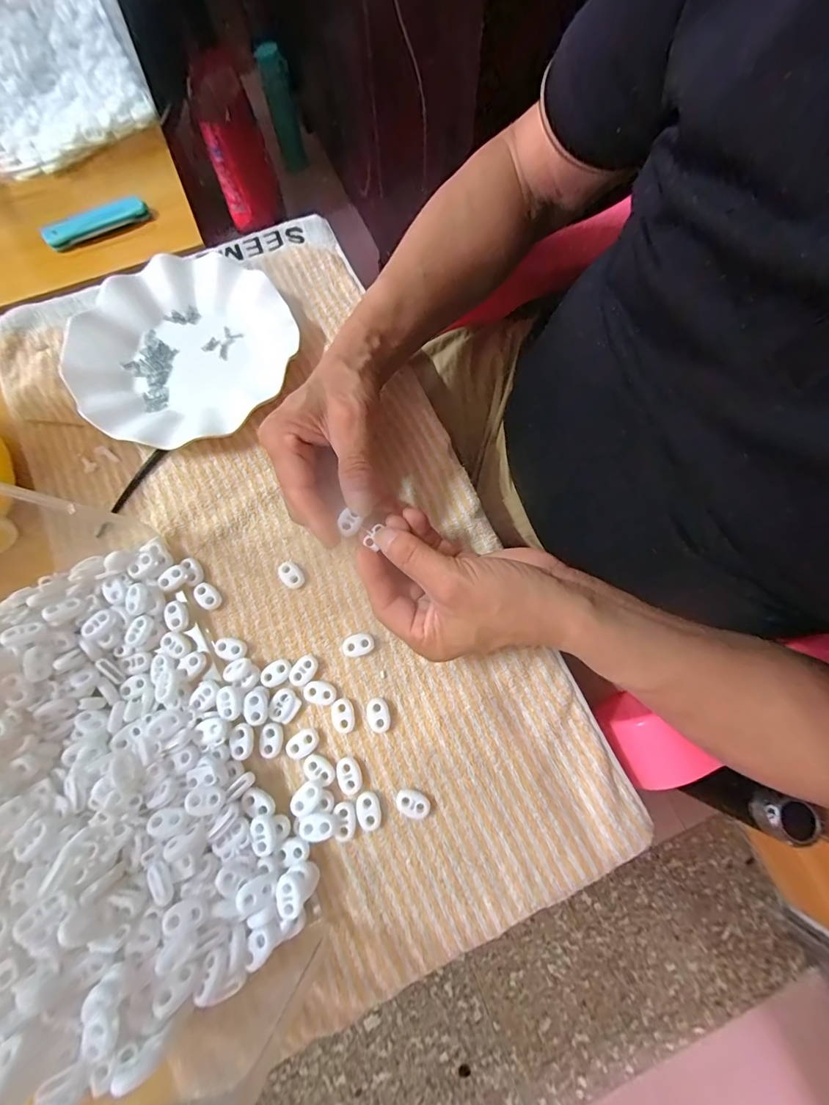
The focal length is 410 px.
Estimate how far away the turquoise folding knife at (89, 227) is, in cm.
39.8
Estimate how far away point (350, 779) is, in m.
0.270
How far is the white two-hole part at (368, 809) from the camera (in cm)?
26.7
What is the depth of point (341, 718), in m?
0.280
